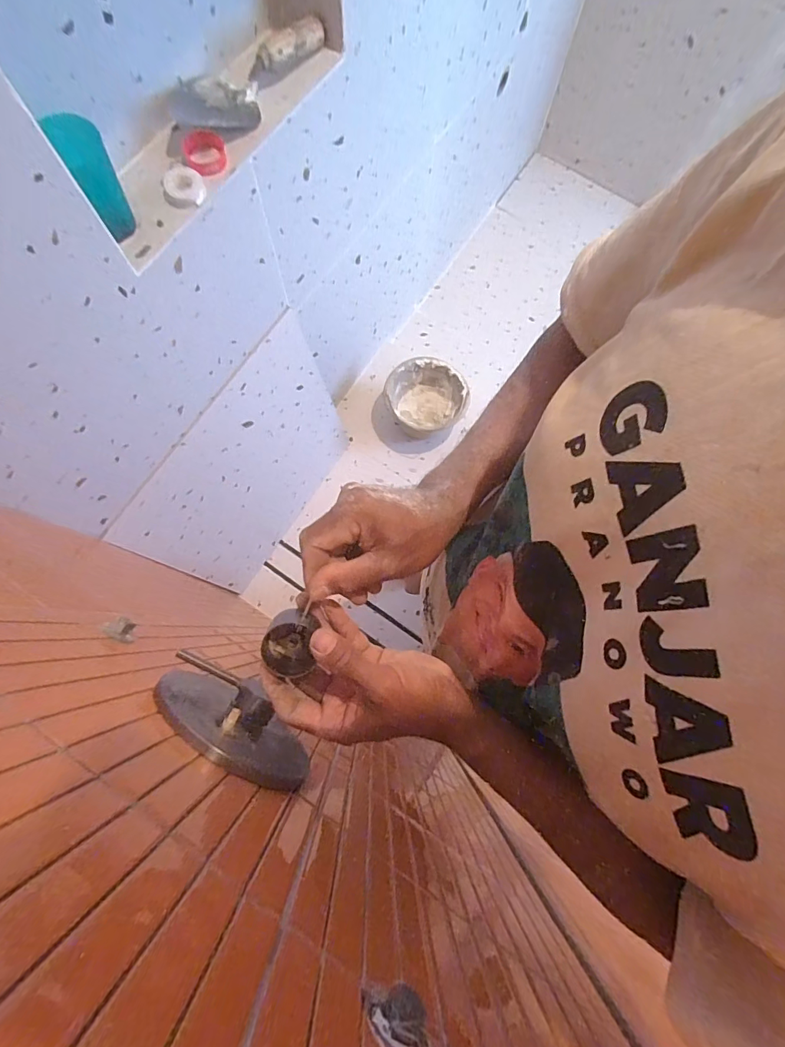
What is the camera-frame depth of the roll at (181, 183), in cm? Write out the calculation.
Edges: (162, 186), (205, 186)
Physical size parallel to the image plane ≈ 6.0 cm
Apparent size = 205 - 162 = 43 px
Focal length ≈ 450 px
Depth = focal length · physical size / apparent size = 450 · 6.0 / 43 = 62.8 cm
